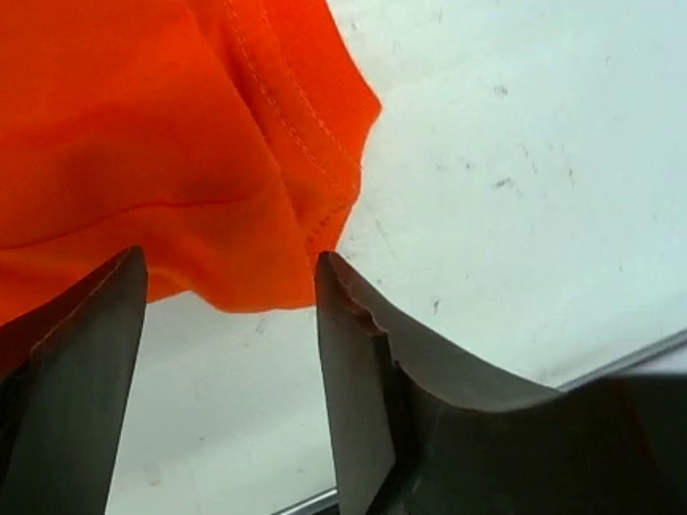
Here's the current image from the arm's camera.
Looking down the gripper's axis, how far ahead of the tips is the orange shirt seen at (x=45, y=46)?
50 mm
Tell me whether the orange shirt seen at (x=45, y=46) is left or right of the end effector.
Left
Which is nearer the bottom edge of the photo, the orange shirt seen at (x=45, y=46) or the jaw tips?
The jaw tips
